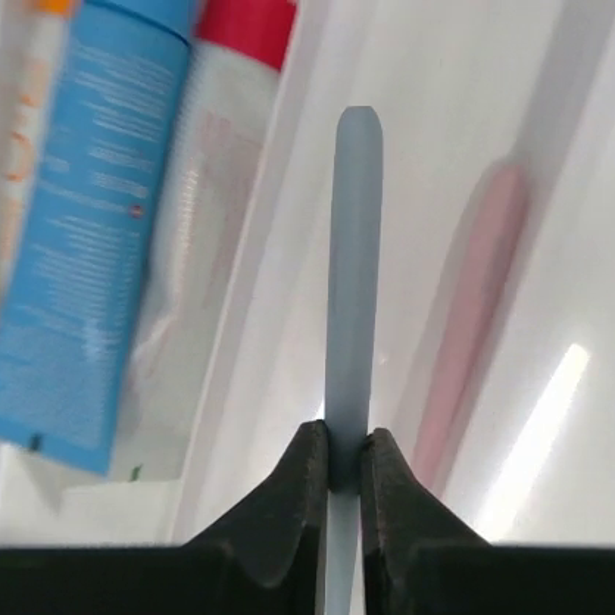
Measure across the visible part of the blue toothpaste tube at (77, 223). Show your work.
Physical span ≈ 3.1 cm
Edges: (28, 214), (149, 238)
Apparent span = √((149 − 28)² + (238 − 214)²) = 123 px
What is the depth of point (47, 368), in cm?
18.3
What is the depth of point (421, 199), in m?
0.206
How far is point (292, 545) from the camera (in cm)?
7.8
